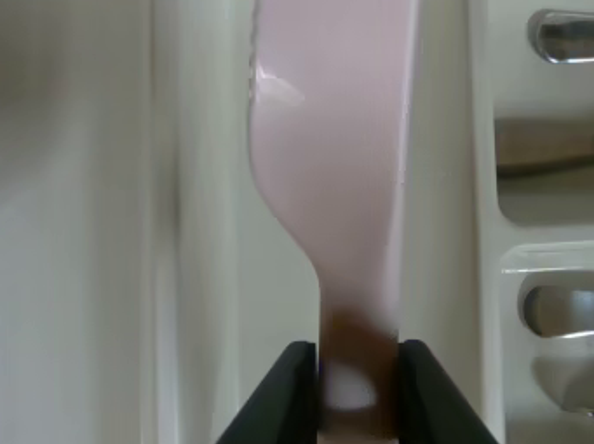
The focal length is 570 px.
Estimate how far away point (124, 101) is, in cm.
18.2
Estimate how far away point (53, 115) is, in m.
0.179
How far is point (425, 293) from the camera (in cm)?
17.7
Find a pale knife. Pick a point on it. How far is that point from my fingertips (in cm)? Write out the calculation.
Where the fingertips would meet: pixel (356, 370), depth ≈ 9.5 cm
Pale knife: pixel (338, 65), depth ≈ 7.7 cm
Ahead = object depth − fingertip depth = 7.7 − 9.5 = -1.8 cm
Right of the fingertips ≈ -0.2 cm
Down from the fingertips ≈ -4.8 cm
Total distance = √(ahead² + right² + down²) = √((-1.8)² + (-0.2)² + (-4.8)²) = 5.1 cm
